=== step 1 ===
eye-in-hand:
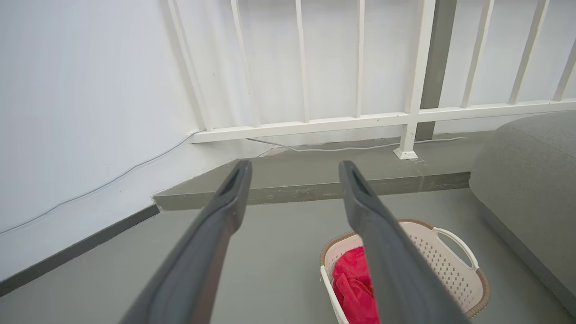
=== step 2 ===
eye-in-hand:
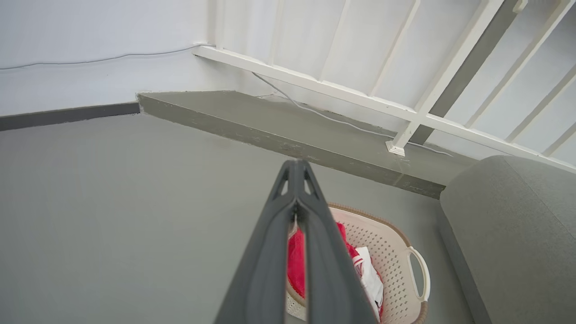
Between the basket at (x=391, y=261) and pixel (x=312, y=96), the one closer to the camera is the basket at (x=391, y=261).
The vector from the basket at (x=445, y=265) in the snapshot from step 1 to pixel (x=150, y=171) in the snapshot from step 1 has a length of 94.5 cm.
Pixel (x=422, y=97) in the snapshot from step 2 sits 80.8 cm from the camera.
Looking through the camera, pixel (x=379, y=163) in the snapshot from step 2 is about 83.1 cm away.
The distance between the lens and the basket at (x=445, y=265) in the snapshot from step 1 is 46.1 cm.
